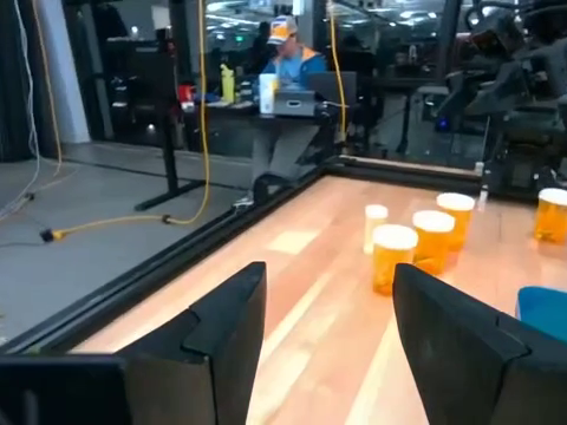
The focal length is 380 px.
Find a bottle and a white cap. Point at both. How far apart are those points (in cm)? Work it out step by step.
Bottle: pixel (228, 76), depth ~ 239.9 cm
White cap: pixel (436, 222), depth ~ 42.8 cm
Difference in the image plane ~ 106.3 cm
Depth difference = 239.9 - 42.8 = 197.1 cm
Distance = sqrt(difference in the image plane**2 + depth difference**2) = sqrt(106.3**2 + 197.1**2) = 223.9 cm
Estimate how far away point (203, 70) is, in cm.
250.6
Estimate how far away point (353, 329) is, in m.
0.355
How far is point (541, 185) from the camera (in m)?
0.652
